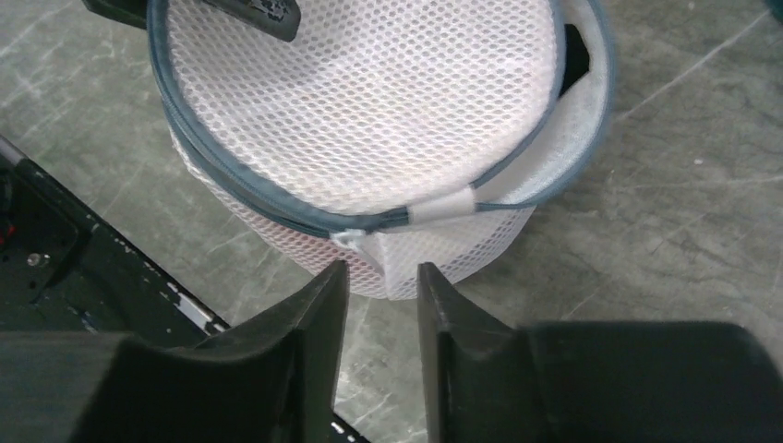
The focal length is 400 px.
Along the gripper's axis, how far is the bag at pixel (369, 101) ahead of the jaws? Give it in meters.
0.047

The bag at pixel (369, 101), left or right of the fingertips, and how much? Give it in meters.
left: 0.005

